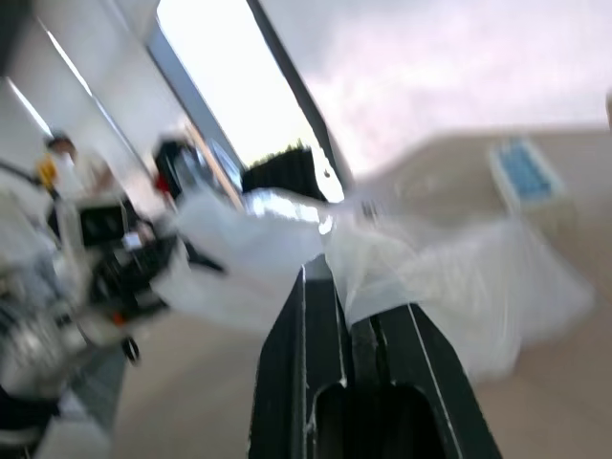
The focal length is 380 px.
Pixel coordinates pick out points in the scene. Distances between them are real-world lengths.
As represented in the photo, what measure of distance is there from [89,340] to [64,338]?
0.04 metres

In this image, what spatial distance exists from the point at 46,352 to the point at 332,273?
385mm

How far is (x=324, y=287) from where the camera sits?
7.3 centimetres

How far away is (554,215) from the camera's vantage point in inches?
13.96

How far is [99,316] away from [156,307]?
4.7cm

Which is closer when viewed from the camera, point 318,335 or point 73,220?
point 318,335

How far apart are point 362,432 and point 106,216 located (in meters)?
0.32

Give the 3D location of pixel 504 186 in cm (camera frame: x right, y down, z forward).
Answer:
(22.9, -4.7, 42.0)

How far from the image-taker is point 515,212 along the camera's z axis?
382 mm

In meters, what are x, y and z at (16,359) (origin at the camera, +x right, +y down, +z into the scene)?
(-0.269, 0.124, 0.354)

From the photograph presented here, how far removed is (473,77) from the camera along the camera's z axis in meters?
0.80

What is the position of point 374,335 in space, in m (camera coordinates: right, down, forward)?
(0.013, 0.018, 0.064)

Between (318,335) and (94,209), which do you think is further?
(94,209)

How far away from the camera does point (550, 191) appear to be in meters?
0.37

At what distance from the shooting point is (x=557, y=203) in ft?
1.15

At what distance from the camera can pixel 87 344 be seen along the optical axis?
341mm

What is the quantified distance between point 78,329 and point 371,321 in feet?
1.13

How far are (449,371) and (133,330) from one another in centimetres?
30.5

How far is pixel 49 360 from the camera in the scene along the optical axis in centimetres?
35.3

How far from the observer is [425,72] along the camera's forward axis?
2.896 ft
